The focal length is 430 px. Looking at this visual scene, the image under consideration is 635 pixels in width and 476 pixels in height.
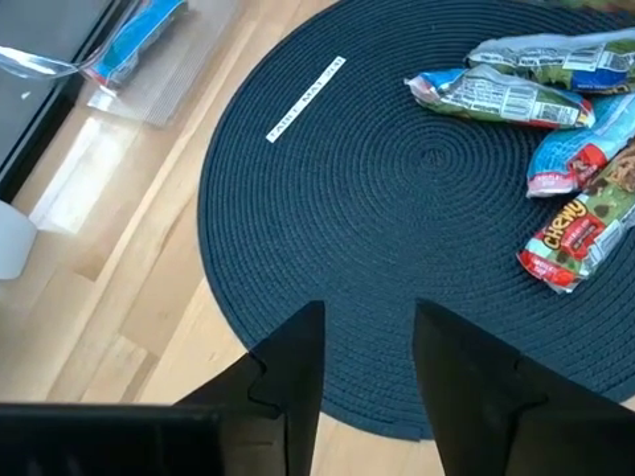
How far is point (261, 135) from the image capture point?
14.36 inches

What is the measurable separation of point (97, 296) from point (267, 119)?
0.673ft

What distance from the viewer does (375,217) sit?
31.3 cm

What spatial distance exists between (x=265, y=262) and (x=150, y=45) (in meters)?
0.278

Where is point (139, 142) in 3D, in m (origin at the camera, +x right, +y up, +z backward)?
(-0.167, 0.090, -0.400)

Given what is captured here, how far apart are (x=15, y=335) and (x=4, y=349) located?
0.014 metres

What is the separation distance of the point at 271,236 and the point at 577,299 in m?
0.209

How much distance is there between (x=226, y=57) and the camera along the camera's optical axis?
41.0 cm

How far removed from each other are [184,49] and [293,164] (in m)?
0.190

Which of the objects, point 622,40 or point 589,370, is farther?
point 622,40

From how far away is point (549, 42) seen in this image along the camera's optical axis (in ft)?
0.978

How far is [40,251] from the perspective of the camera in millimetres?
383

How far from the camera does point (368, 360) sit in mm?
279

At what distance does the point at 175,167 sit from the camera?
0.378 meters

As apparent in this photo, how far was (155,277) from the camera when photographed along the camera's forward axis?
342 millimetres

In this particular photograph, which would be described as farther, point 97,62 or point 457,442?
point 97,62

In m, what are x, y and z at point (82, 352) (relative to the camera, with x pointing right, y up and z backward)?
(-0.186, -0.090, -0.334)

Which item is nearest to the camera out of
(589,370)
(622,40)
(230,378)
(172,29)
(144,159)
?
(230,378)

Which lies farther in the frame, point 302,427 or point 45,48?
point 45,48

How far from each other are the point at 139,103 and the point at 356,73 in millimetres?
214

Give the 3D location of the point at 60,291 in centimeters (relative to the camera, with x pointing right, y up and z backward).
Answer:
(-22.0, -4.6, -36.1)

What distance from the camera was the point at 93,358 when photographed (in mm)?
330

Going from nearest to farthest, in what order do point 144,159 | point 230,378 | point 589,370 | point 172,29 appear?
point 230,378 → point 589,370 → point 144,159 → point 172,29
